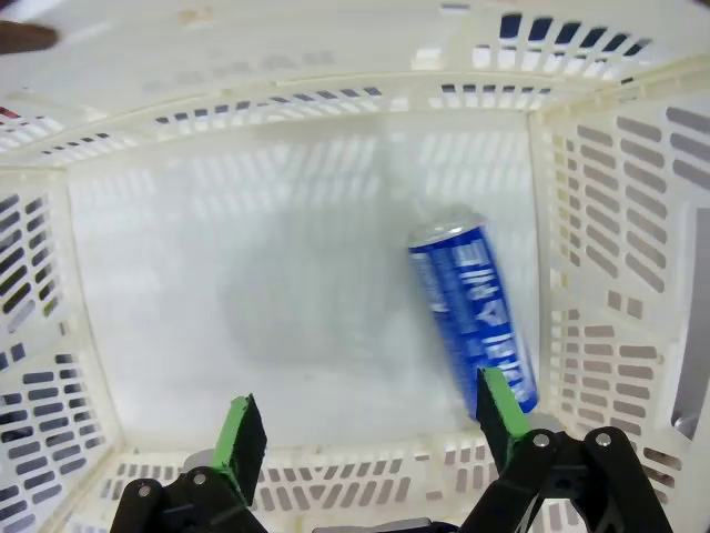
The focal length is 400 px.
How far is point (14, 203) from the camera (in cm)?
18.7
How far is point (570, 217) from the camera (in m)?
0.23
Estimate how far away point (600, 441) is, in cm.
8.4
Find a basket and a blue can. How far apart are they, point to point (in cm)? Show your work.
Basket: at (217, 166), depth ≈ 24.2 cm
Blue can: at (449, 252), depth ≈ 22.9 cm
Gap across the image ≈ 15.4 cm
Depth gap = 24.2 - 22.9 = 1.3 cm
Distance = √(gap across the image² + depth gap²) = √(15.4² + 1.3²) = 15.5 cm
